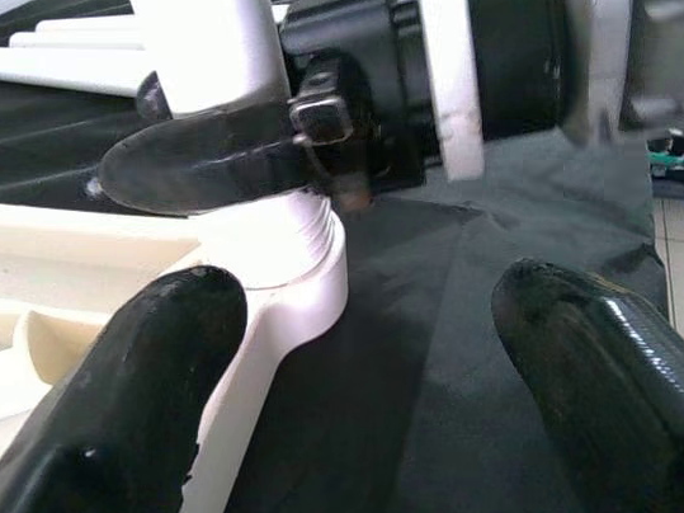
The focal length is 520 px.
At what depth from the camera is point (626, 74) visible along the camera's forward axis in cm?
11.0

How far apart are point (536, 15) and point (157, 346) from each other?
0.101 m

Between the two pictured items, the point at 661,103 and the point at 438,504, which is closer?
the point at 661,103

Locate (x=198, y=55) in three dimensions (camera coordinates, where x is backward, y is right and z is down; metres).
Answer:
(-0.125, -0.035, -0.049)

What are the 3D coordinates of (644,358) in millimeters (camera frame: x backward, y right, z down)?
(-65, 37, 13)

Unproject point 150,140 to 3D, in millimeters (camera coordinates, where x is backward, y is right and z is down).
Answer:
(-129, -49, -29)

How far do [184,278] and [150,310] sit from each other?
1.2 cm

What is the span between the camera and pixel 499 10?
0.113 m

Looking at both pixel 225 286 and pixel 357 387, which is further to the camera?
pixel 357 387

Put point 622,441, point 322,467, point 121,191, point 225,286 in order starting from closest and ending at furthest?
1. point 622,441
2. point 225,286
3. point 121,191
4. point 322,467

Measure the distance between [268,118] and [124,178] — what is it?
43 mm

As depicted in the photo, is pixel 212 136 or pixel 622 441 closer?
pixel 622 441

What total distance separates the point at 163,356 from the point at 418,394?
16.1cm

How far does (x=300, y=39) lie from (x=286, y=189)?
3.6 centimetres

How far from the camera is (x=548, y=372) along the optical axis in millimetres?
81

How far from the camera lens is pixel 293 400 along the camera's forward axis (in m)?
0.218

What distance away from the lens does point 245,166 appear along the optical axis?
0.122 meters

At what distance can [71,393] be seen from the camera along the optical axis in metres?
0.061

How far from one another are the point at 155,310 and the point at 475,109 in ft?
0.285

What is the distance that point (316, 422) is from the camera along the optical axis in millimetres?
210

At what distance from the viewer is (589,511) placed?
7.0 centimetres

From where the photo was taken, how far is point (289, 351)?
0.236 m

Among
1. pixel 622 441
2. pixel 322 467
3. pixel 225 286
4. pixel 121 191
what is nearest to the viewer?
pixel 622 441
